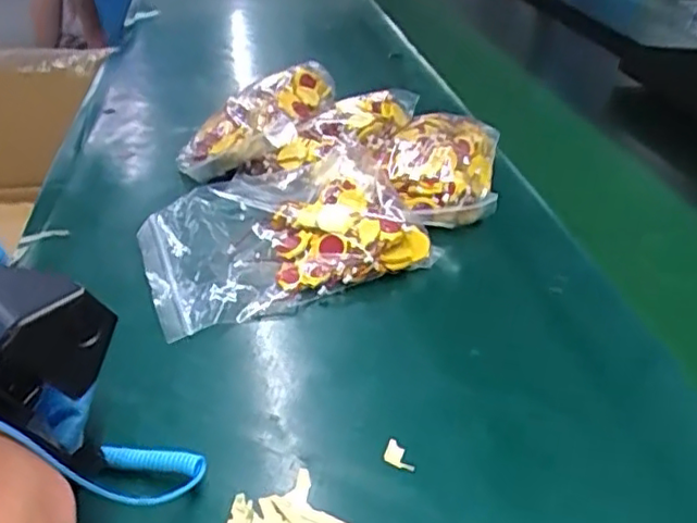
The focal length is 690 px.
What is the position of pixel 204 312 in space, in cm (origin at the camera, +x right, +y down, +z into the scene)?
(-8.0, 2.8, 38.1)

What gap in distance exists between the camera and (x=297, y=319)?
386mm

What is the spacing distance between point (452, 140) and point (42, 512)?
38.6 cm

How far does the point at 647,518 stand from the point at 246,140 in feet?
1.170

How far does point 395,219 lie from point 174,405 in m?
0.173

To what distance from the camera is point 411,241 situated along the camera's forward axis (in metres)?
0.421

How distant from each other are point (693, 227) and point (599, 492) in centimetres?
25.7

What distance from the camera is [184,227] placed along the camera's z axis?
44.0 cm

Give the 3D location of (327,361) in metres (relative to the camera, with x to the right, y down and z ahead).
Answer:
(-0.011, 0.052, 0.359)

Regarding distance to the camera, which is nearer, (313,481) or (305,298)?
(313,481)

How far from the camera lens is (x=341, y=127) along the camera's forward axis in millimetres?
502

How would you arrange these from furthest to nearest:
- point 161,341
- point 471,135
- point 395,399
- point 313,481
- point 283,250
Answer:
point 471,135
point 283,250
point 161,341
point 395,399
point 313,481

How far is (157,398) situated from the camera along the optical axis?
0.332 metres

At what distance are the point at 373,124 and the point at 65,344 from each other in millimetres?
329

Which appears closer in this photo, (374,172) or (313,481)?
(313,481)

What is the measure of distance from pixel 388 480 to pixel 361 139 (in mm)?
269

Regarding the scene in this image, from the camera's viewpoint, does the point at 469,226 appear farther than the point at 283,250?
Yes

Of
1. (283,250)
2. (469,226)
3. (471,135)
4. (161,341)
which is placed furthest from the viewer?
(471,135)

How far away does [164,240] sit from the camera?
0.432 metres

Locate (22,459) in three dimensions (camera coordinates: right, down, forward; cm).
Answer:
(-10.0, 6.1, 21.1)

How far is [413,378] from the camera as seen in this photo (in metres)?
0.342

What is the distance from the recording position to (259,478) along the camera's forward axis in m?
0.291

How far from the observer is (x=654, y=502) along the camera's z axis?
0.288 meters
